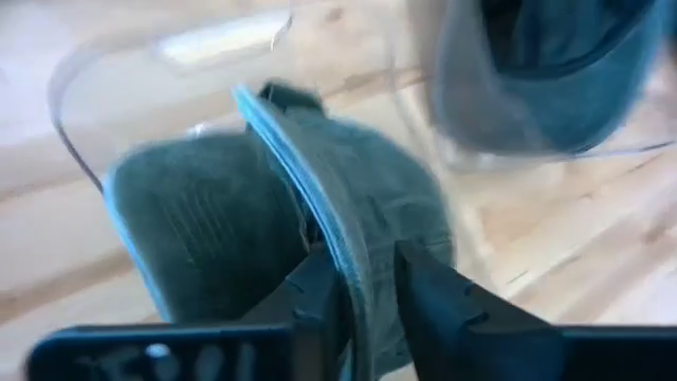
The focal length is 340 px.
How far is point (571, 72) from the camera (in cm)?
31.9
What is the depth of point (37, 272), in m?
0.219
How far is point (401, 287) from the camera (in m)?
0.093
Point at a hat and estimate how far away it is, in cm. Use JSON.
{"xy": [544, 64], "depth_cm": 33.5}
